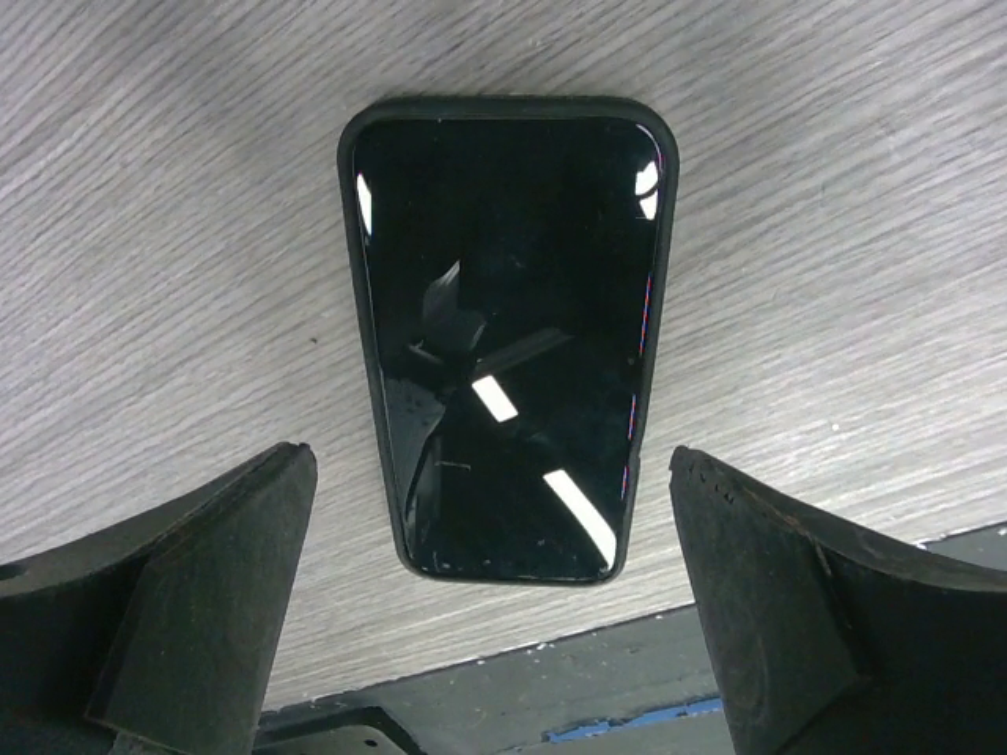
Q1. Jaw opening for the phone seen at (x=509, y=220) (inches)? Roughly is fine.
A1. 3 inches

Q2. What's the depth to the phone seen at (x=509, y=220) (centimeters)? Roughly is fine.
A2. 14 centimeters

